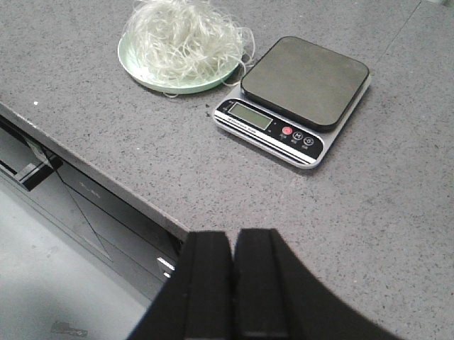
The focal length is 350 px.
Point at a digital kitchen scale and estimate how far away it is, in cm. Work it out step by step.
Pixel: (292, 104)
Edge pixels: (250, 69), (342, 126)
Apparent size = √((342 − 250)² + (126 − 69)²) = 108 px
Real size ≈ 14.1 cm
Depth = focal length × real size / apparent size = 350 × 14.1 / 108 = 45.7 cm
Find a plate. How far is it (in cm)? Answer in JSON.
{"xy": [140, 74], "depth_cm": 49.5}
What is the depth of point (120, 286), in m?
1.127
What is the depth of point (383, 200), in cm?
39.7
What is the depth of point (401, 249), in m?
0.362
